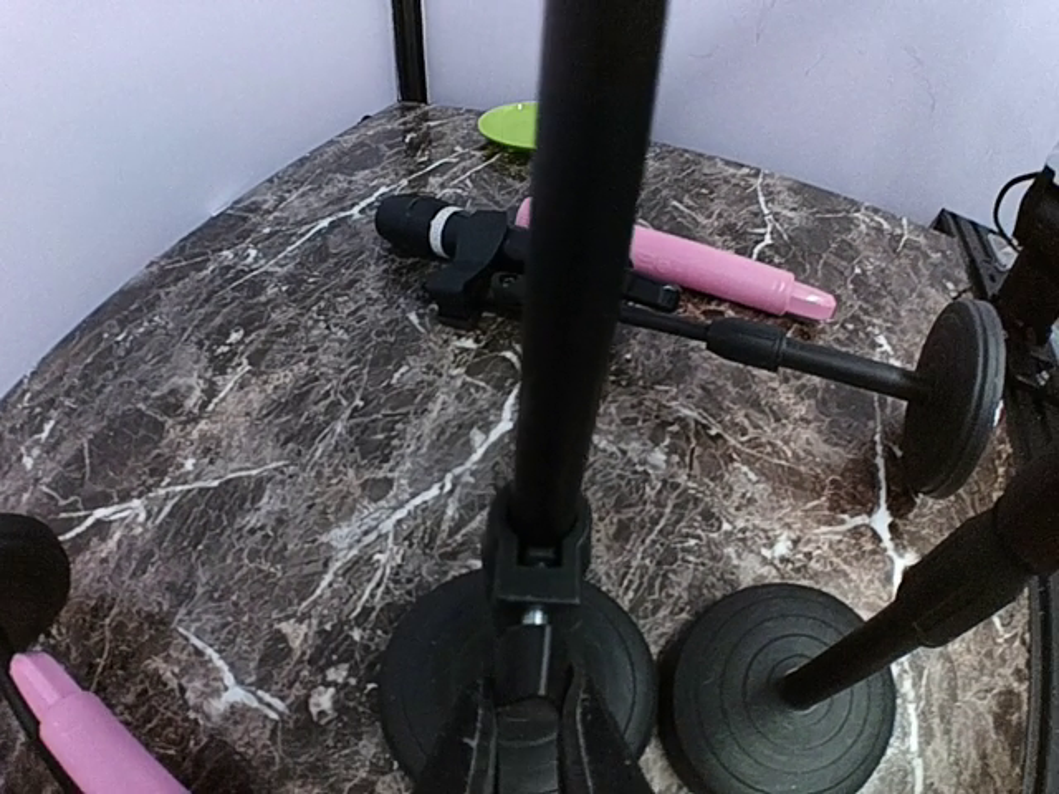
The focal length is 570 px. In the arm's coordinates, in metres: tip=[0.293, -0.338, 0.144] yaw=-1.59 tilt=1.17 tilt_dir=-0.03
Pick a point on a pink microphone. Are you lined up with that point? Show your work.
Pink microphone: pixel (679, 260)
Spot straight below the gripper: (529, 699)
Offset right in the picture ≈ 0.110 m
Offset up in the picture ≈ 0.297 m
Picture right, in the arm's axes = (cos(yaw), sin(yaw)) = (cos(-1.59), sin(-1.59)) = (-0.019, -1.000)
Picture up, in the arm's axes = (-sin(yaw), cos(yaw)) = (1.000, -0.019)
Move = offset right × picture right + offset up × picture up = 0.110 × (-0.019, -1.000) + 0.297 × (1.000, -0.019) = (0.295, -0.116) m
Target = tip + move = (0.293, -0.338) + (0.295, -0.116) = (0.588, -0.454) m
Length of the move = √(0.295² + (-0.116)²) = 0.317 m
Lined up (within 0.02 m)? 0.317 ≥ 0.02, so no
